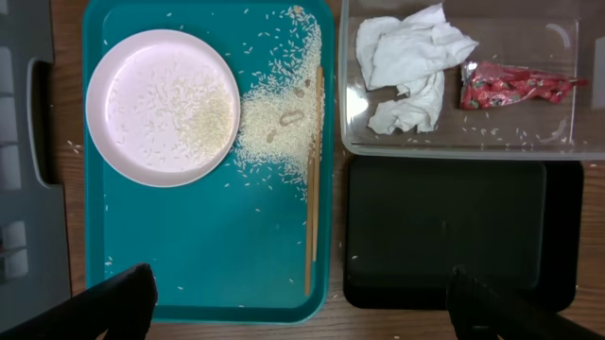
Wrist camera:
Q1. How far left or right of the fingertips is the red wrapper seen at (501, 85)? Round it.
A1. My estimate is 23 centimetres right.

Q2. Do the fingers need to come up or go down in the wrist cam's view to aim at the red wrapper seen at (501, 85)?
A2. That's a move up.

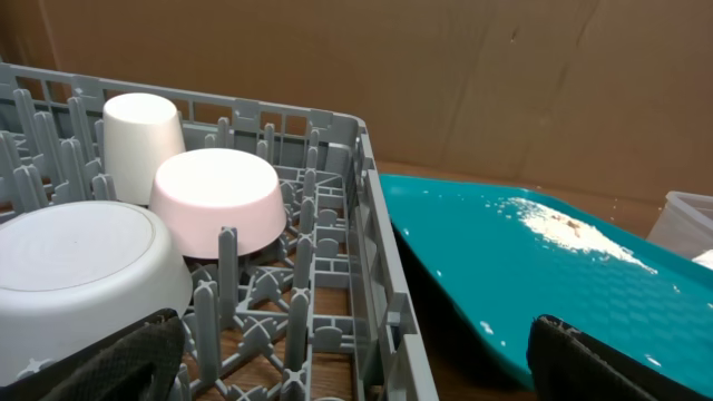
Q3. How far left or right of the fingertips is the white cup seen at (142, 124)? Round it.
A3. My estimate is 18 centimetres left.

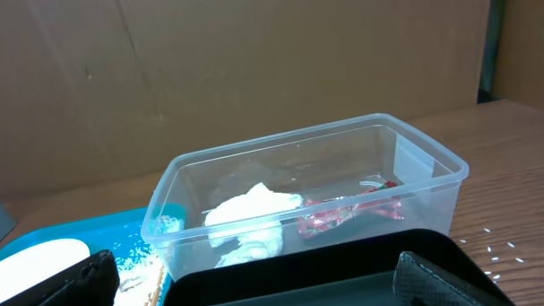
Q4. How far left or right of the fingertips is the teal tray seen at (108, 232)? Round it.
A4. My estimate is 23 centimetres left.

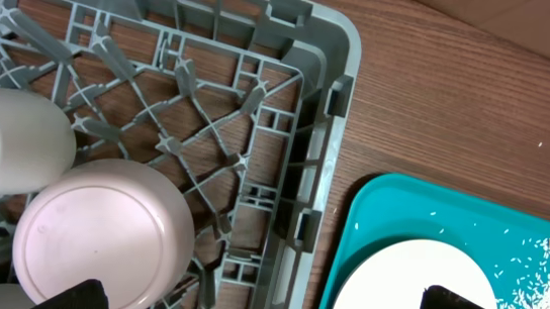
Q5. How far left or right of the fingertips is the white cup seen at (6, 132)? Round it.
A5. My estimate is 14 centimetres left.

